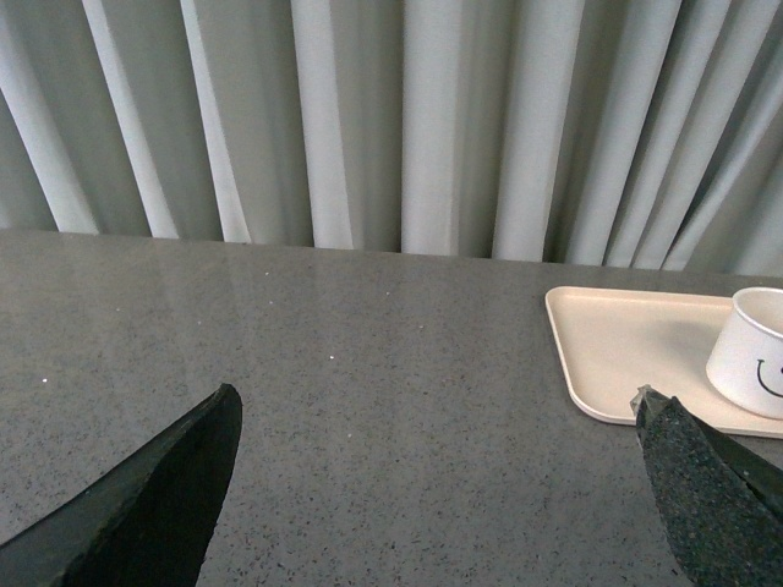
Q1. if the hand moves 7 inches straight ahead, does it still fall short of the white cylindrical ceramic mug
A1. yes

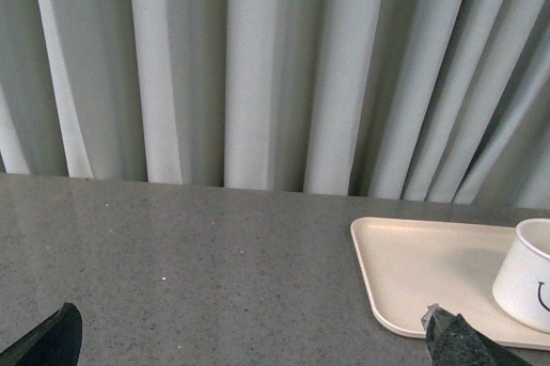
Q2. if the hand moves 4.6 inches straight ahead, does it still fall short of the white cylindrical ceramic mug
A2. yes

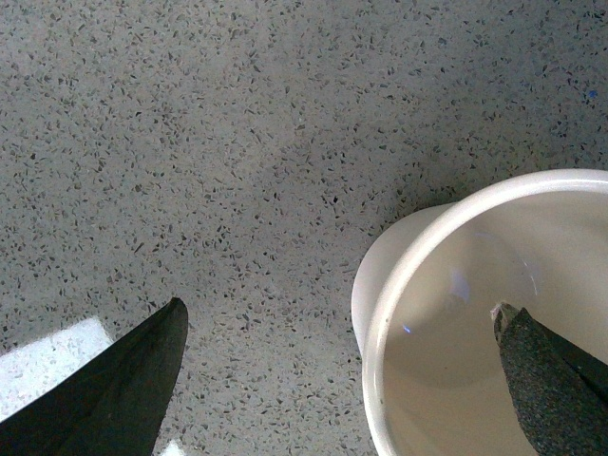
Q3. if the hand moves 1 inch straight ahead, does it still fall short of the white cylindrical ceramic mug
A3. yes

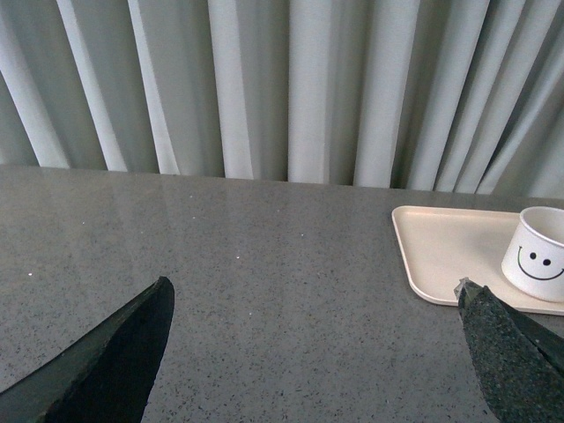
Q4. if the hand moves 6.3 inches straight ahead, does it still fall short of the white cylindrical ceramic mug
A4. yes

